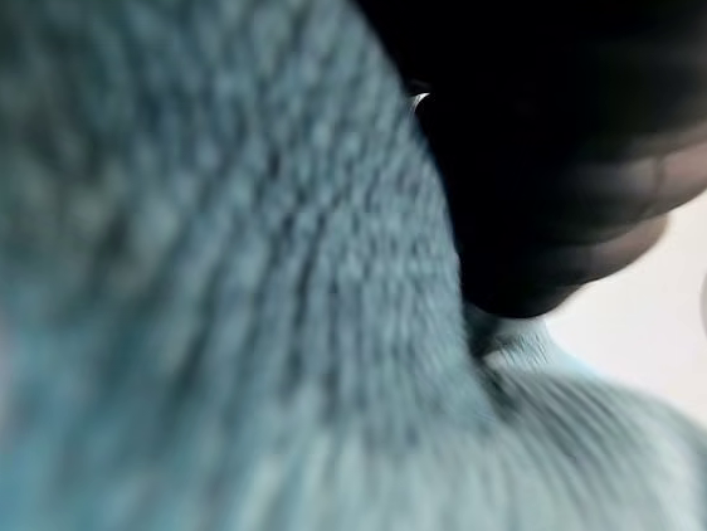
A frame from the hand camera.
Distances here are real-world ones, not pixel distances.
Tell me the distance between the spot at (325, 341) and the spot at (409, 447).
A string stretched from the spot at (325, 341) to the spot at (409, 447) would measure 24 millimetres.
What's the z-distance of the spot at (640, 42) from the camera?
From the viewpoint of this photo, the spot at (640, 42) is 59 millimetres away.
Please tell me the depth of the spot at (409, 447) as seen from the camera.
The camera depth at the spot at (409, 447) is 69 millimetres.
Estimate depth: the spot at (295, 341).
Seen from the camera, the spot at (295, 341) lies at a depth of 67 millimetres.
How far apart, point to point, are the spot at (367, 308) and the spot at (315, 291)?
In the real scene, the spot at (367, 308) and the spot at (315, 291) are separated by 13 millimetres, point to point.
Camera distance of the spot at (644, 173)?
The spot at (644, 173) has a depth from the camera of 70 millimetres.
